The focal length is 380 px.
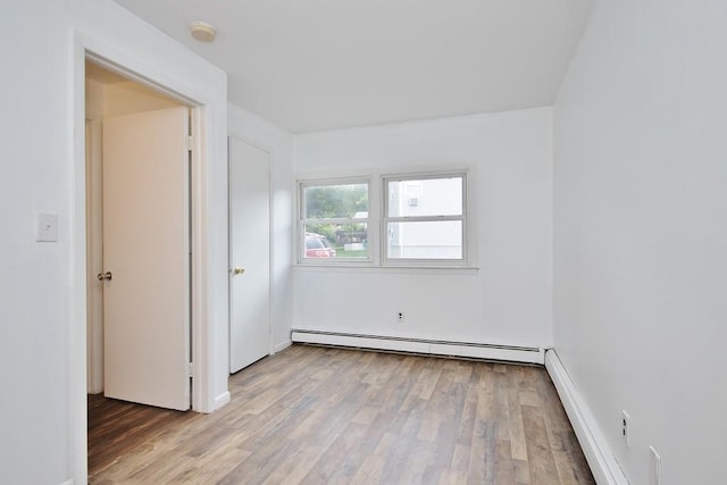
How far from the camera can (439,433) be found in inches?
93.5

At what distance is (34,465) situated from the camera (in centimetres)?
162

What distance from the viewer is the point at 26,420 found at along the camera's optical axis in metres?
1.60

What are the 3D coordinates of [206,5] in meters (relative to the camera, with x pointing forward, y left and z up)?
(2.04, 0.84, 1.27)

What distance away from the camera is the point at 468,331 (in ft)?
12.6

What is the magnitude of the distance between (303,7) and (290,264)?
289 cm

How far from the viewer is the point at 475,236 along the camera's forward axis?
12.5 ft

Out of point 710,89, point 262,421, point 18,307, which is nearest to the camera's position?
point 710,89

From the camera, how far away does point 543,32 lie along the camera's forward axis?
7.53 ft

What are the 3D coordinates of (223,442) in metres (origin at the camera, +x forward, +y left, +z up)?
(2.26, 0.83, -1.19)

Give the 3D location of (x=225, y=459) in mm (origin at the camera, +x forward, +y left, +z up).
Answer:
(2086, 758, -1192)

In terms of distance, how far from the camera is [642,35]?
1.41m

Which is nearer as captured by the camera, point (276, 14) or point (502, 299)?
point (276, 14)

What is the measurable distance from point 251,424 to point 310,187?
8.96 ft

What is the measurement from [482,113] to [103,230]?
347 cm

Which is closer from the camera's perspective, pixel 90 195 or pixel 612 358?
pixel 612 358

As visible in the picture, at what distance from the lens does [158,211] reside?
2674mm

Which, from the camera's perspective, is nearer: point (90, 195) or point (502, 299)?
point (90, 195)

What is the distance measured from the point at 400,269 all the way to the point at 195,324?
84.1 inches

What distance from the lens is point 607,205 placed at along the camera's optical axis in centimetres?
186

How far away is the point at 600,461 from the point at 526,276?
2053 millimetres

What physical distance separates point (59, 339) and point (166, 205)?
1.15m

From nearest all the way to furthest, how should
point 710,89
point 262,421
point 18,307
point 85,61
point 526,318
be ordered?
point 710,89
point 18,307
point 85,61
point 262,421
point 526,318
